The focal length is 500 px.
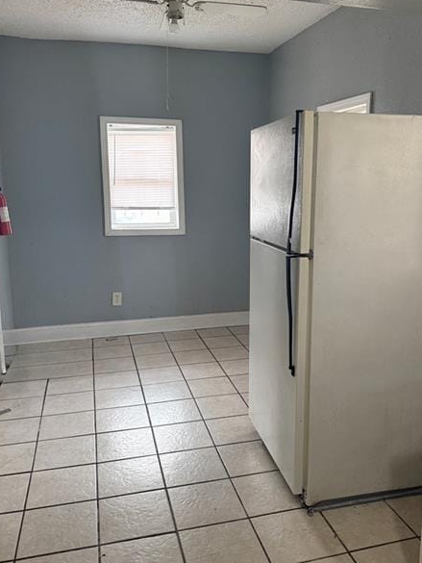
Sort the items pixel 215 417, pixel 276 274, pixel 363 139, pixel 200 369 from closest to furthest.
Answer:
pixel 363 139 < pixel 276 274 < pixel 215 417 < pixel 200 369

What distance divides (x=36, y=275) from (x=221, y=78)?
237 cm

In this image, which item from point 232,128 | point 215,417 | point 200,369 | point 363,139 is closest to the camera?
point 363,139

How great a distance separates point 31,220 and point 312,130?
306cm

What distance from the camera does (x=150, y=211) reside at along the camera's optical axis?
4529mm

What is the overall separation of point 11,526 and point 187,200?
306 cm

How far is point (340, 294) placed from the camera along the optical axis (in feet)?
6.62

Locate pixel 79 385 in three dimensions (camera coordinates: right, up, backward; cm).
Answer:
(-90, -71, -353)

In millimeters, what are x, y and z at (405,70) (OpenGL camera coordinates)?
(1014, 1099, -2545)

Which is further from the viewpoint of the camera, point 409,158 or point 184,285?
point 184,285

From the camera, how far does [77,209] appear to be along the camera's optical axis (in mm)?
4362

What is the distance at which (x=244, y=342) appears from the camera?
4395mm

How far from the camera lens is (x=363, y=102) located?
296 centimetres

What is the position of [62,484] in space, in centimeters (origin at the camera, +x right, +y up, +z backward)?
(-69, -94, -241)

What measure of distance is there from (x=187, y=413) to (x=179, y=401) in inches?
6.8

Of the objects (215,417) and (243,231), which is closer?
(215,417)

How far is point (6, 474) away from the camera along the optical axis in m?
2.49

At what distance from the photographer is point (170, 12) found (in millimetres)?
3068

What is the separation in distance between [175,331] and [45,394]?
1.55 m

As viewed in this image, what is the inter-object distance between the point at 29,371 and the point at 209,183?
7.18 ft

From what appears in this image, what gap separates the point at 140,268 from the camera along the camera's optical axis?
4.59 metres

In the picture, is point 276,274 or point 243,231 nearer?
point 276,274

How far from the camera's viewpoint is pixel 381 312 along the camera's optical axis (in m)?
2.07
